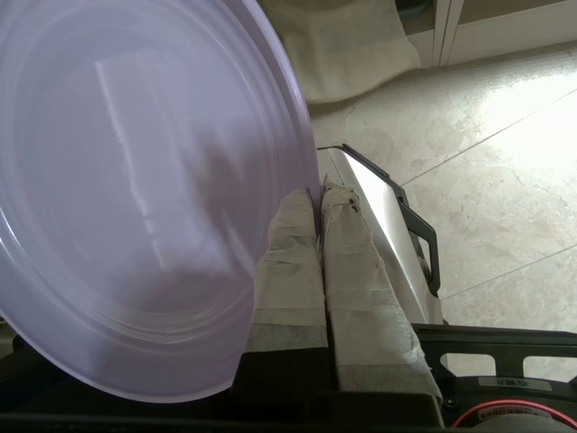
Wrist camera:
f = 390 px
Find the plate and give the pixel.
column 97, row 192
